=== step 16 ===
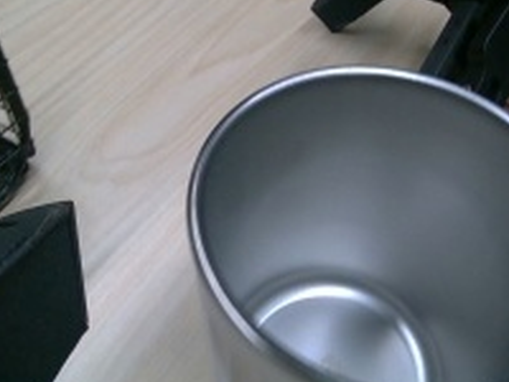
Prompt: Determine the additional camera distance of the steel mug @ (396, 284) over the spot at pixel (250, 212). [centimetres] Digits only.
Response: 2.7

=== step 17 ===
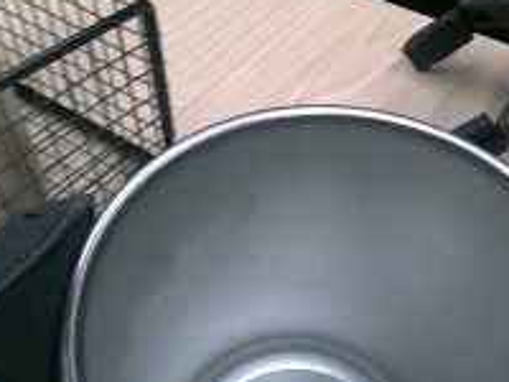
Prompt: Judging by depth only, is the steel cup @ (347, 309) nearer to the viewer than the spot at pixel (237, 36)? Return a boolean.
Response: True

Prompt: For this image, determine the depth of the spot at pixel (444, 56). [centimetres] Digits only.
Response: 34.4

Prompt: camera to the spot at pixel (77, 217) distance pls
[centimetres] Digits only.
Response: 8.7

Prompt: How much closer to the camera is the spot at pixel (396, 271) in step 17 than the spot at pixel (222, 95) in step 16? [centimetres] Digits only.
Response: 17.1

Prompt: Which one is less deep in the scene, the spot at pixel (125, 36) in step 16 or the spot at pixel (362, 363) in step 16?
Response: spot at pixel (362, 363) in step 16

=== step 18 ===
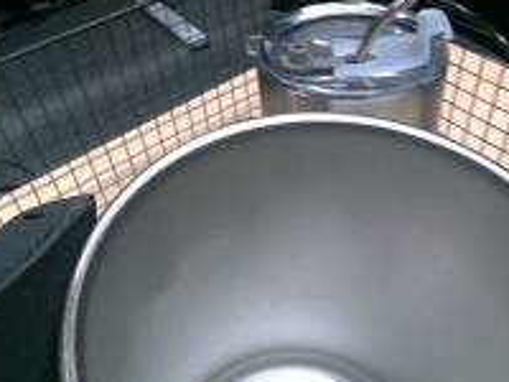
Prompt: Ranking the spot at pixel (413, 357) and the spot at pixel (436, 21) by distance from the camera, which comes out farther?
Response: spot at pixel (436, 21)

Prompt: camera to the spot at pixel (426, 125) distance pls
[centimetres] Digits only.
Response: 23.8

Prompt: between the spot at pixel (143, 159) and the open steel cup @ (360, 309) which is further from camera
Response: spot at pixel (143, 159)

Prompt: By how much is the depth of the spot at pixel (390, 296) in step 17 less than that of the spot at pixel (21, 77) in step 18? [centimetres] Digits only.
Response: 170.6

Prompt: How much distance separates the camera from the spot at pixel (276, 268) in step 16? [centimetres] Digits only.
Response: 18.4

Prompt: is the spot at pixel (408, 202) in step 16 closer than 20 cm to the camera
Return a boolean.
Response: True

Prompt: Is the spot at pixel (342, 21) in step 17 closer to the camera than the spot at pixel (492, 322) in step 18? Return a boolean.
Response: False

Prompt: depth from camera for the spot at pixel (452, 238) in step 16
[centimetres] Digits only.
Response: 15.9

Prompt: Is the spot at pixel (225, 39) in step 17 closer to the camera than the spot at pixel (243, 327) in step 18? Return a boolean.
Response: False

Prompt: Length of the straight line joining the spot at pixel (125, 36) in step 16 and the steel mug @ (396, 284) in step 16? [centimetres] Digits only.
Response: 20.9

